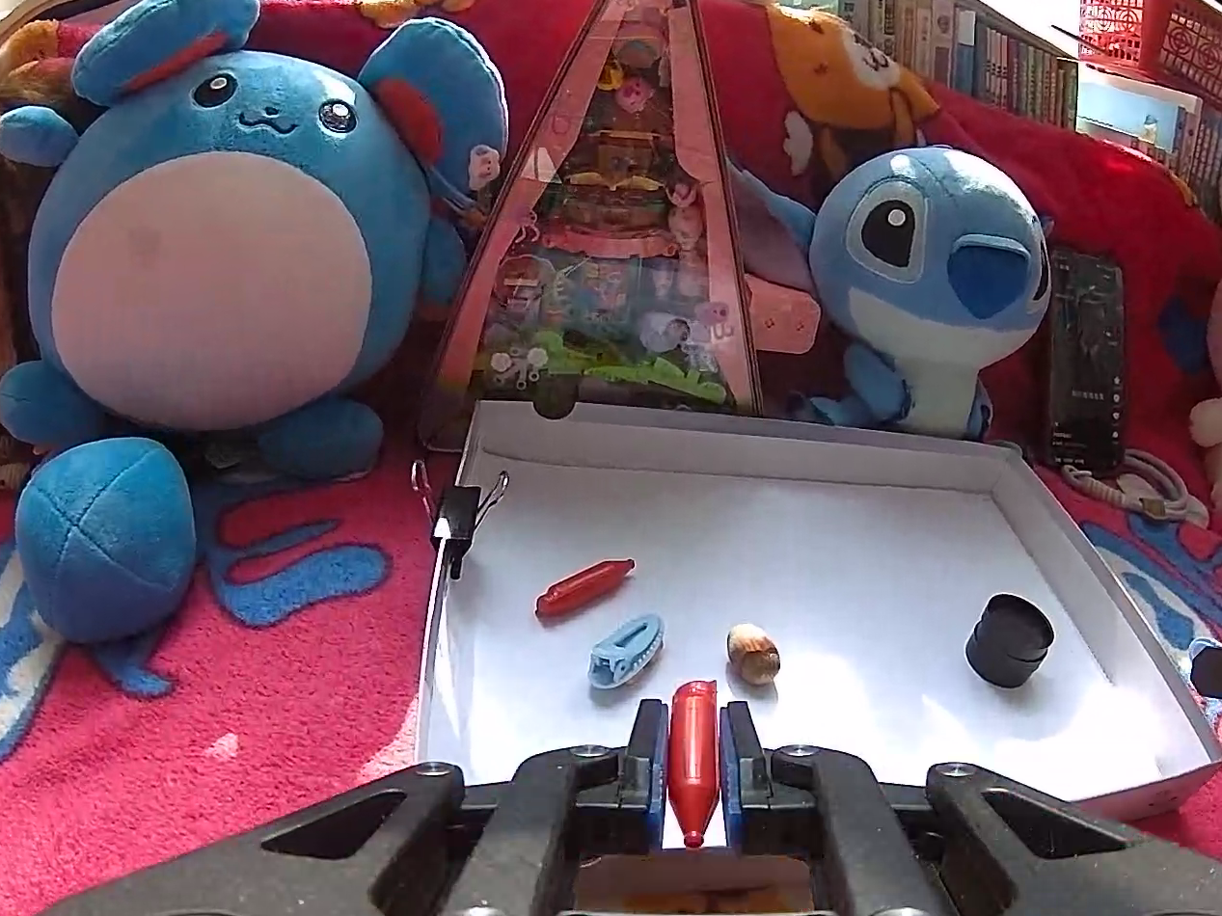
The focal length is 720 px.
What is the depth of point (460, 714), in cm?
21.9
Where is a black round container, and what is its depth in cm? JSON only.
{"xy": [1009, 641], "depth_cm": 28.0}
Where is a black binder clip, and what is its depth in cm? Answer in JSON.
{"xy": [460, 521], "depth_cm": 25.2}
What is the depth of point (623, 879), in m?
0.18
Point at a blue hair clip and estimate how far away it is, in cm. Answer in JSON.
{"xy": [626, 651], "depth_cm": 24.7}
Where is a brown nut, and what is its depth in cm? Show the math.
Position in the image: (751, 653)
Endpoints: (750, 624), (757, 690)
Apparent size = sqrt((757 - 750)^2 + (690 - 624)^2) = 66 px
Real size ≈ 2.5 cm
Distance = focal length * real size / apparent size = 720 * 2.5 / 66 = 27.3 cm
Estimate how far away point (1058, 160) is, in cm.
41.3
